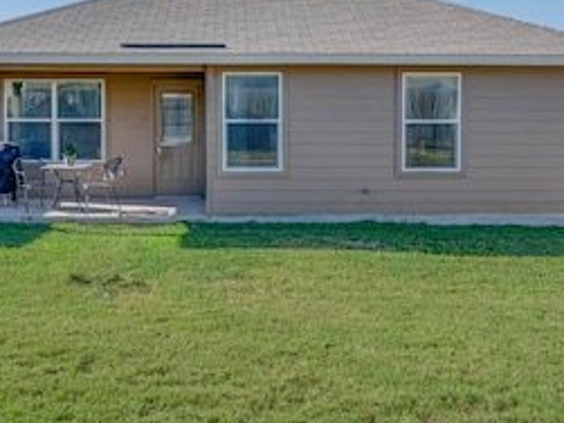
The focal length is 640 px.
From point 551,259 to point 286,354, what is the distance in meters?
4.46

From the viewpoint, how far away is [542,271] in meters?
7.22

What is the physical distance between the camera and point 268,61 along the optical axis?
902cm

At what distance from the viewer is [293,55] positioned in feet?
29.7

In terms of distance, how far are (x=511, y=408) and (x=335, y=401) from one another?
3.18 feet

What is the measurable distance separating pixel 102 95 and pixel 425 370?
829cm

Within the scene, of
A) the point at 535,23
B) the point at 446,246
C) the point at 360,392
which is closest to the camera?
the point at 360,392

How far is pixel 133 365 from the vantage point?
14.0 ft

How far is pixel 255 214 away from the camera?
32.0 ft

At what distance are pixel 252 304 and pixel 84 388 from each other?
2.07 meters

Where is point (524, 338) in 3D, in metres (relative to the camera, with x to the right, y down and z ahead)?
(1.77, 0.90, 5.03)

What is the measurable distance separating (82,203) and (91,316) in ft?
19.2

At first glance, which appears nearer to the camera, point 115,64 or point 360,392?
point 360,392

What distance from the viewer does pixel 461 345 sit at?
4.84 meters

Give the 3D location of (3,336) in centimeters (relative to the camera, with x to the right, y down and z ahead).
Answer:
(-203, 88, 469)

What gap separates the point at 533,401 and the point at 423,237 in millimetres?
4927

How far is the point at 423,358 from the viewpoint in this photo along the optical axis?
4.56 meters

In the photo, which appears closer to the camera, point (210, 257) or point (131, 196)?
point (210, 257)

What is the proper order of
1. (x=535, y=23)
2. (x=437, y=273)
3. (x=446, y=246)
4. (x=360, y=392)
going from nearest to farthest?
(x=360, y=392) → (x=437, y=273) → (x=446, y=246) → (x=535, y=23)

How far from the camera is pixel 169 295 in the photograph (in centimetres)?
596

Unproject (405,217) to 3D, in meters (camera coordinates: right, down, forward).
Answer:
(1.82, 0.03, 9.84)

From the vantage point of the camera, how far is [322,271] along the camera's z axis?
6989 mm
